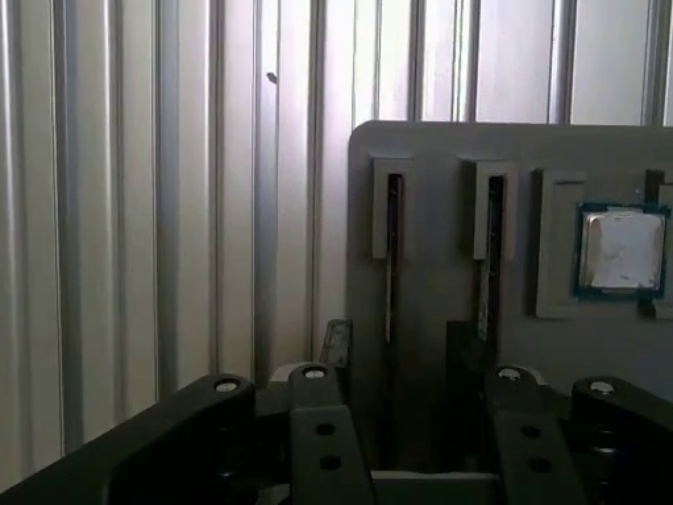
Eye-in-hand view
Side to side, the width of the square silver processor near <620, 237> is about three centimetres.
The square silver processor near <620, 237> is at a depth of twenty centimetres.
